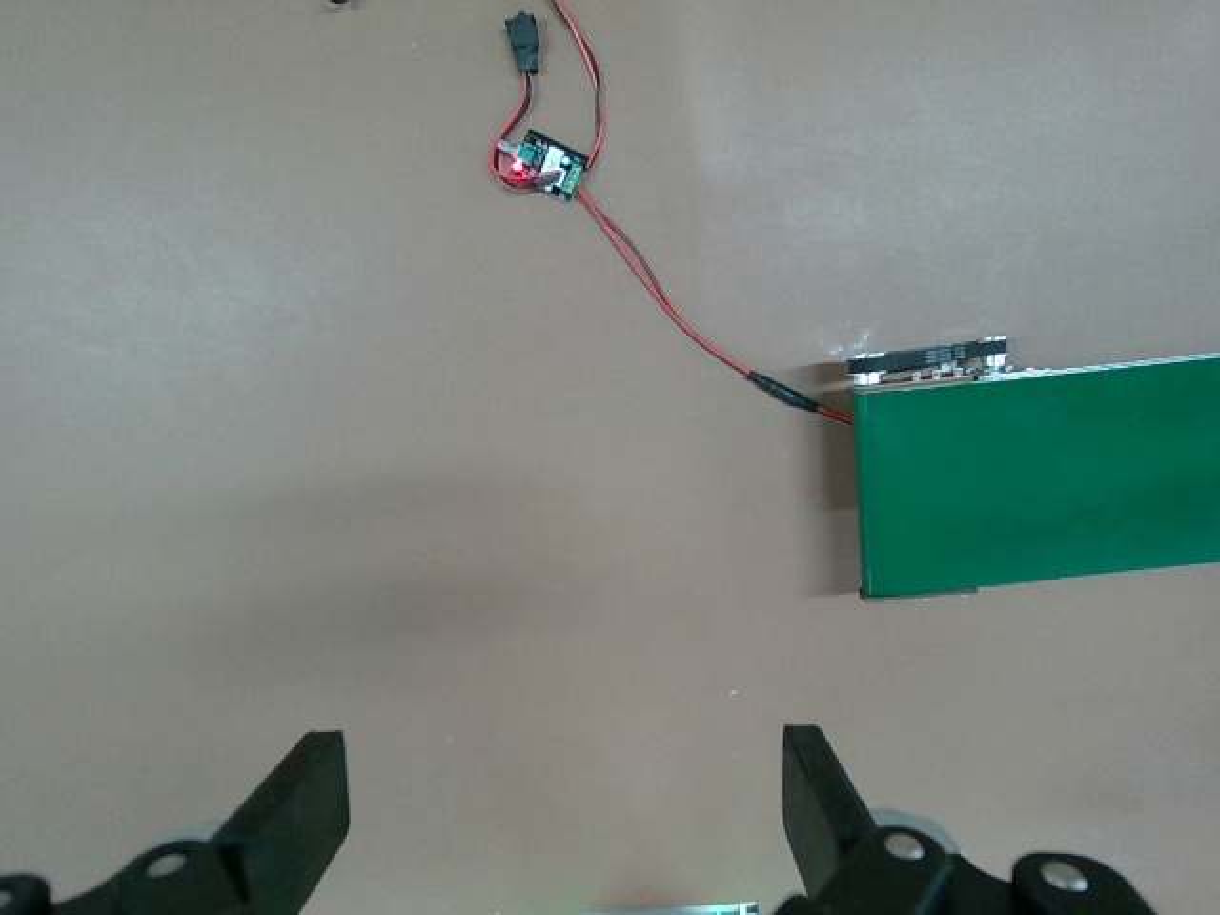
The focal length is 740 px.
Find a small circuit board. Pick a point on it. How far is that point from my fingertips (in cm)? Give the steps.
Where the fingertips would meet: at (569, 745), depth: about 16.4 cm
Small circuit board: at (553, 162), depth: about 53.9 cm
Forward = object depth - fingertip depth = 53.9 - 16.4 = 37.5 cm
Right of the fingertips: about -3.5 cm
Down from the fingertips: about -28.4 cm
Total distance = sqrt(forward^2 + right^2 + down^2) = sqrt(37.5^2 + (-3.5)^2 + (-28.4)^2) = 47.2 cm
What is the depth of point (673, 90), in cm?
53.6
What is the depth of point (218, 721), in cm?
64.3
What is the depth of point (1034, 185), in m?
0.543
